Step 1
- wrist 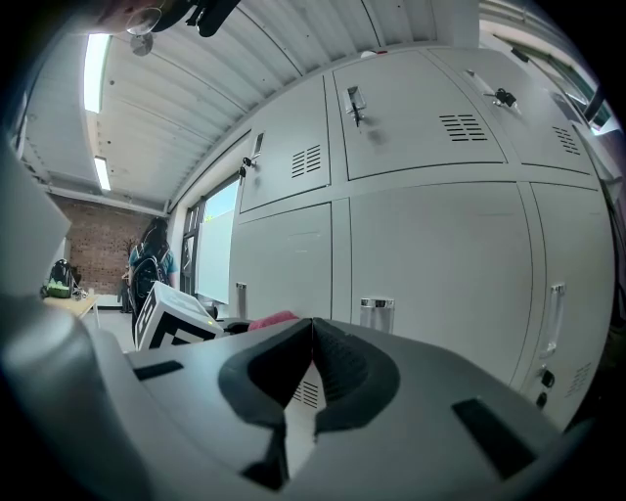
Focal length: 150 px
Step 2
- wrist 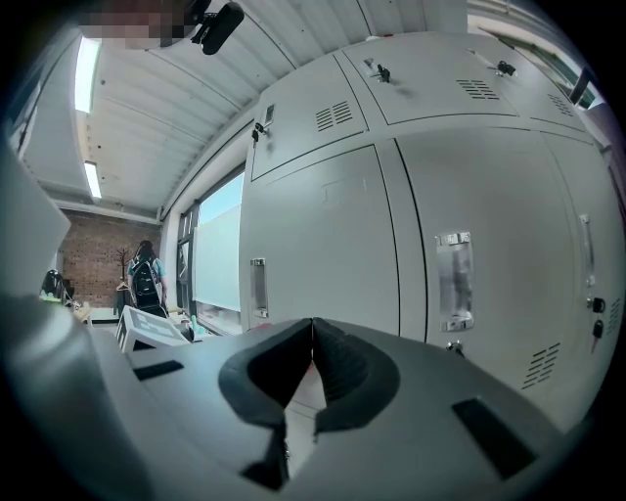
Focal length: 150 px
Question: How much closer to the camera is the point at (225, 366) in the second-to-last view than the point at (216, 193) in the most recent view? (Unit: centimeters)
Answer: 190.5 cm

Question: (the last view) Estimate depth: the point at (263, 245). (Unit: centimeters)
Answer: about 26.2 cm

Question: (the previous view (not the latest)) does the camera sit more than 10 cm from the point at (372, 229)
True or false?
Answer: true

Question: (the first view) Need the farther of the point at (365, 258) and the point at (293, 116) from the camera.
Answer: the point at (293, 116)

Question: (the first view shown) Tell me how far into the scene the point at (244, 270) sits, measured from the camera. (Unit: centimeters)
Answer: about 32.8 cm

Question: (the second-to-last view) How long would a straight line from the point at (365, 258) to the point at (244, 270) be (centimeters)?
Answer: about 27.2 cm

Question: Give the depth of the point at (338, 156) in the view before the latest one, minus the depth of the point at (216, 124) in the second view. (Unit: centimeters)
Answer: -99.0 cm

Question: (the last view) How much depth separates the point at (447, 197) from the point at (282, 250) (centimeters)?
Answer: about 10.7 cm

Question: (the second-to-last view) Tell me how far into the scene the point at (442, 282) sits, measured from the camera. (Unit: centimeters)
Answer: about 14.4 cm

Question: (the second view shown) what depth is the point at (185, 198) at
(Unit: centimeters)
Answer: about 210.2 cm

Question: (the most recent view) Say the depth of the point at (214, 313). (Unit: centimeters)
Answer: about 206.6 cm

